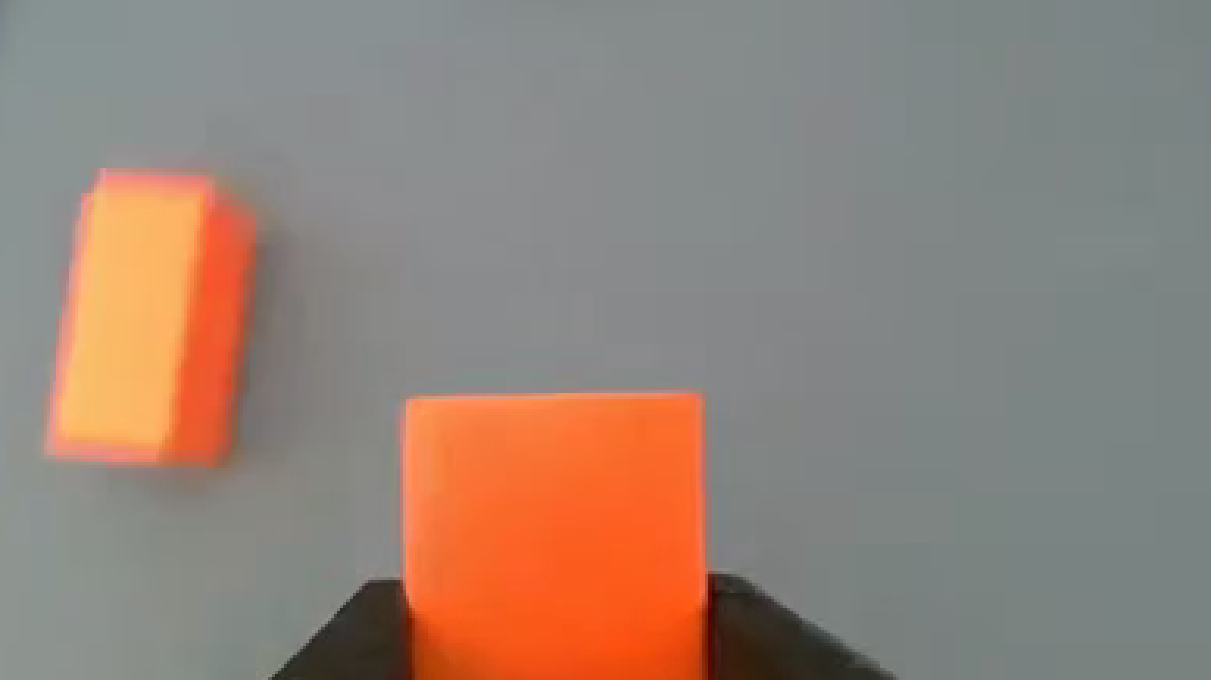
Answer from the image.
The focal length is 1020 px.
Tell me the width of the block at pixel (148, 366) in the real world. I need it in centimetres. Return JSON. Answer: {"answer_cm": 4}
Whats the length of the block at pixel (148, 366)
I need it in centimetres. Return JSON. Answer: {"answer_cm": 6}
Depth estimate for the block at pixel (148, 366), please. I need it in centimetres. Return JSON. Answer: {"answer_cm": 23}
